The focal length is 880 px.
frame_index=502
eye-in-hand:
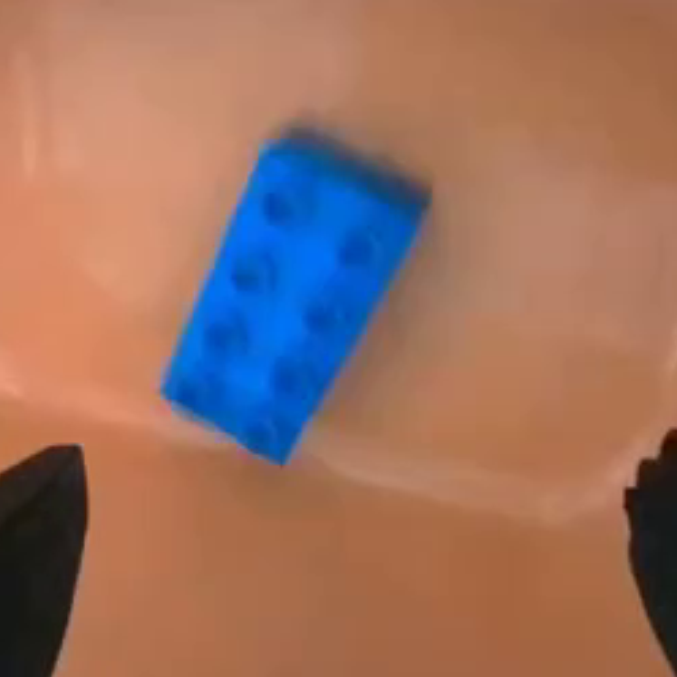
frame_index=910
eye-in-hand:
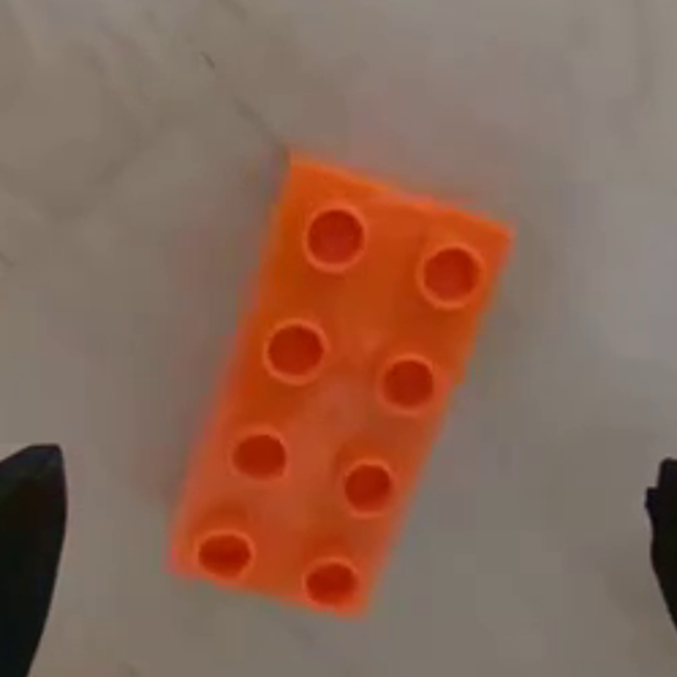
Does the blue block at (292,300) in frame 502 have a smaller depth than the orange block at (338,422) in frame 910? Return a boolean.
False
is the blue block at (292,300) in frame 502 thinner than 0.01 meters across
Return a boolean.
False
